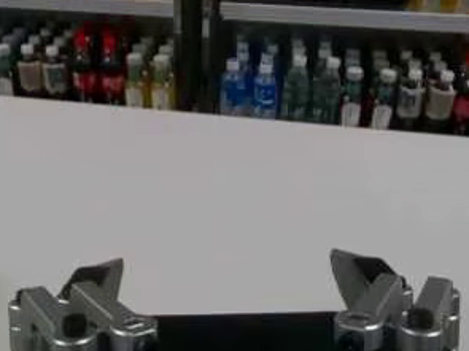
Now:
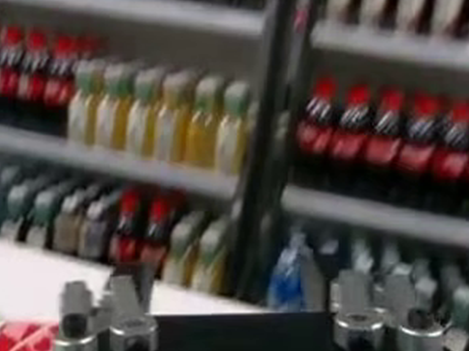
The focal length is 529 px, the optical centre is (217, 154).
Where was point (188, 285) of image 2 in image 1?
[149, 106]
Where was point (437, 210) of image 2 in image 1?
[361, 2]
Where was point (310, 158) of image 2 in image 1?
out of view
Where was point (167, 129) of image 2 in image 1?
out of view
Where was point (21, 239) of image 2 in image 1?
out of view
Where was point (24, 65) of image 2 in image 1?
out of view
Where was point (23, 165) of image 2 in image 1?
out of view
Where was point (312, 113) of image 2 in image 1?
out of view
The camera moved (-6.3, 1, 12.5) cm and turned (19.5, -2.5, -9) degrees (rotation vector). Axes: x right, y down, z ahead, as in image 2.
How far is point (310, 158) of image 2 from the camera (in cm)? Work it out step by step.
Same point in image 1: out of view, so can't triangulate
Depth by eye ≈ 115.7 cm
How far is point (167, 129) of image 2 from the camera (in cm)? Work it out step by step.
Same point in image 1: out of view, so can't triangulate
Depth by eye ≈ 121.3 cm
